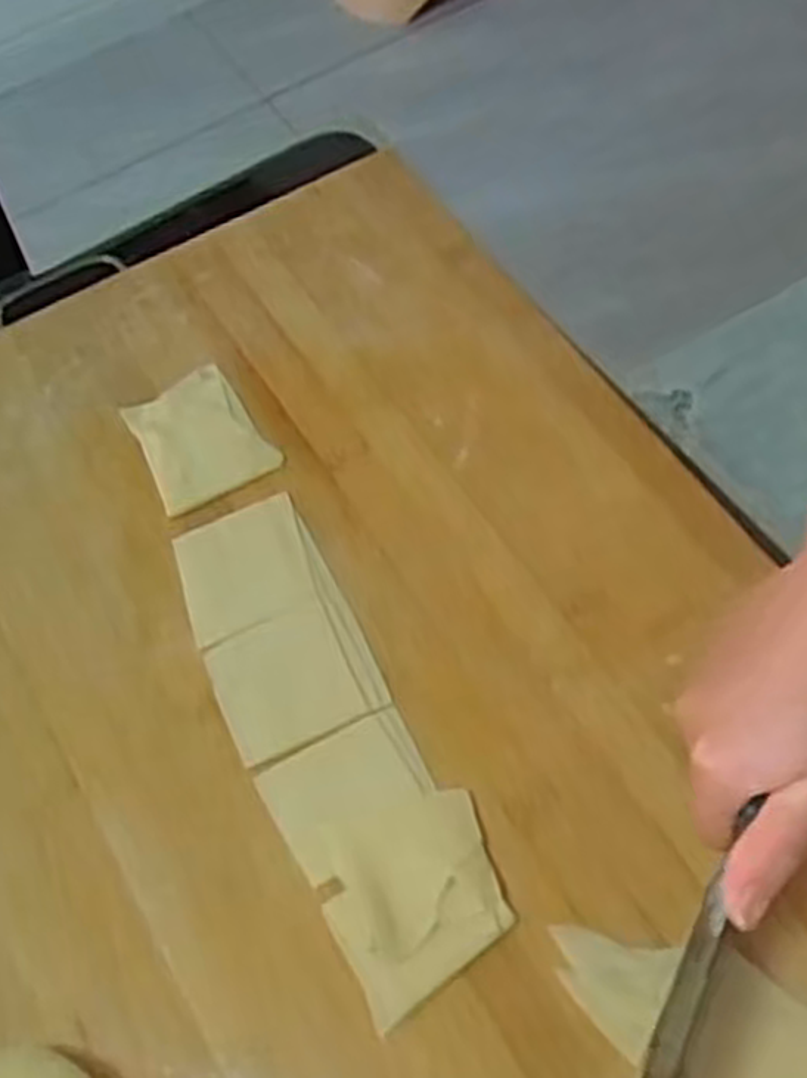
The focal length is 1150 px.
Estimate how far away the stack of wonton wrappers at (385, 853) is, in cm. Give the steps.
Opposite edges: (328, 735), (450, 979)
Real span ≈ 10.9 cm
Span in the image = √((450 - 328)² + (979 - 735)²) = 273 px
Distance from the camera = focal length · real span / span in the image = 1150 · 10.9 / 273 = 45.9 cm
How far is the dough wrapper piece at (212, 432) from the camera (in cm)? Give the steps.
Opposite edges: (163, 508), (279, 449)
Real span ≈ 6.5 cm
Span in the image = √((279 - 163)² + (508 - 449)²) = 130 px
Distance from the camera = focal length · real span / span in the image = 1150 · 6.5 / 130 = 57.5 cm
